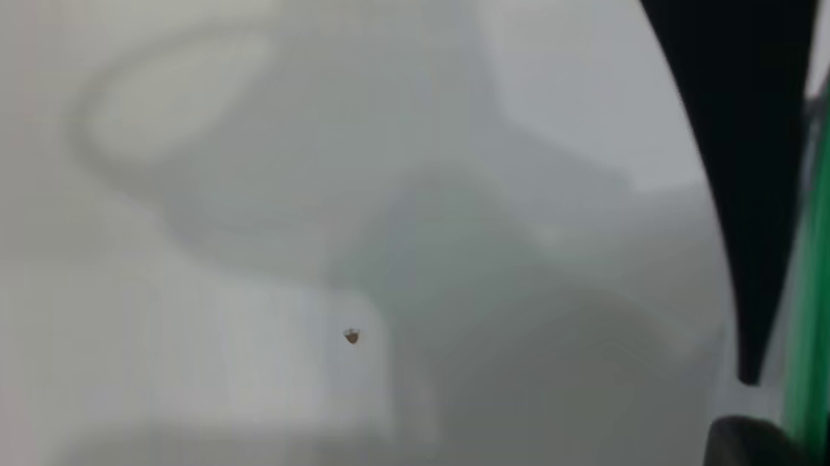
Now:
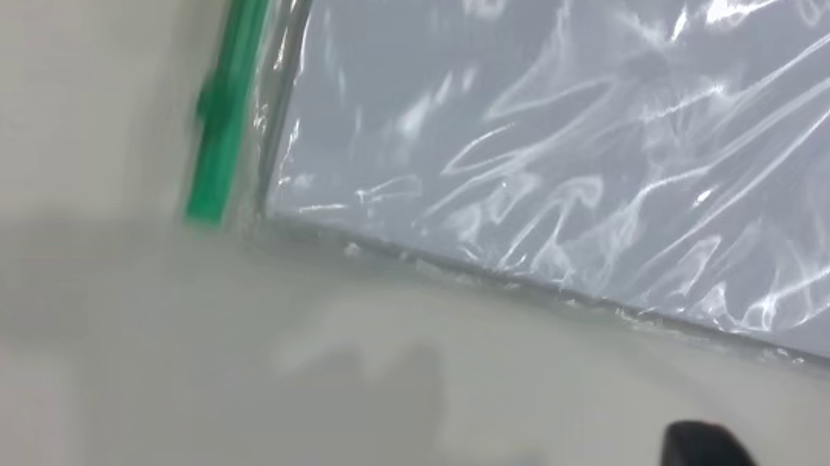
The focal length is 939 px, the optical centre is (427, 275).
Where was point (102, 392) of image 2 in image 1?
out of view
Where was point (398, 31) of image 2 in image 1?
out of view
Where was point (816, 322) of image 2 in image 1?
out of view
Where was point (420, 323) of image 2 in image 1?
out of view
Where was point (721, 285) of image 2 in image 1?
out of view
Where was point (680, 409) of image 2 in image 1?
out of view
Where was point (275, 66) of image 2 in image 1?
out of view
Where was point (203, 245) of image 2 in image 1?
out of view
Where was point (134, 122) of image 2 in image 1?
out of view
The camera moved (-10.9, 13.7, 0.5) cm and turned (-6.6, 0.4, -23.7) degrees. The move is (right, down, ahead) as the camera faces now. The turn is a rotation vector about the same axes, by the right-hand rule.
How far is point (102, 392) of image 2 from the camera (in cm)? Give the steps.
Match in image 1: out of view, so can't triangulate
Depth by eye ≈ 24.7 cm
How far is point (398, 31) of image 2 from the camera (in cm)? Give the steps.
Match in image 1: out of view, so can't triangulate
Depth by eye ≈ 26.5 cm
